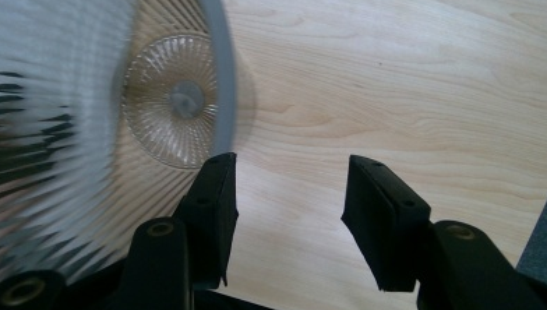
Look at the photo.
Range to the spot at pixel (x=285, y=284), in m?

0.401 m

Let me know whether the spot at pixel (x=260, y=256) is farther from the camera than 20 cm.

yes

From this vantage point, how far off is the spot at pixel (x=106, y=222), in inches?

15.2 in

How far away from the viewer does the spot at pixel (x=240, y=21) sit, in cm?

35.2 cm

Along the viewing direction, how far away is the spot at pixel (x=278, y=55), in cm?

35.6 cm

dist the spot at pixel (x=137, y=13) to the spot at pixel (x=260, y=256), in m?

0.337 m

